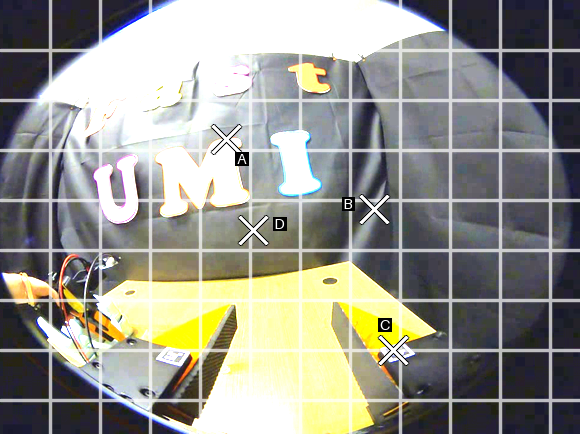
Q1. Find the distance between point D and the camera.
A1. 736mm

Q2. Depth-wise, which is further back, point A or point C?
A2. point A

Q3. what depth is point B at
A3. 872mm

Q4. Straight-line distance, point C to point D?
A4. 701mm

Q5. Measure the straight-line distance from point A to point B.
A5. 749mm

